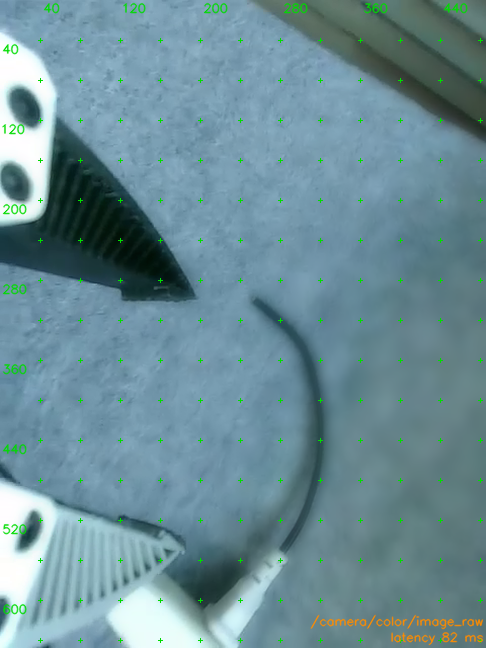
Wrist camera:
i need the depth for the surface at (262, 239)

0.240 m.

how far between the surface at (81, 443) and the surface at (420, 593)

0.170 m.

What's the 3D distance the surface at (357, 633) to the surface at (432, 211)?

0.214 m.

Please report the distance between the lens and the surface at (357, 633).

0.203 m.

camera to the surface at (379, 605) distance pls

0.207 m.

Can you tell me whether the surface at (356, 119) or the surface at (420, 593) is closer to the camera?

The surface at (420, 593).

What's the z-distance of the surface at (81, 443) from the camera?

0.206 m.

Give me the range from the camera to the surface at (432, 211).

0.256 m.

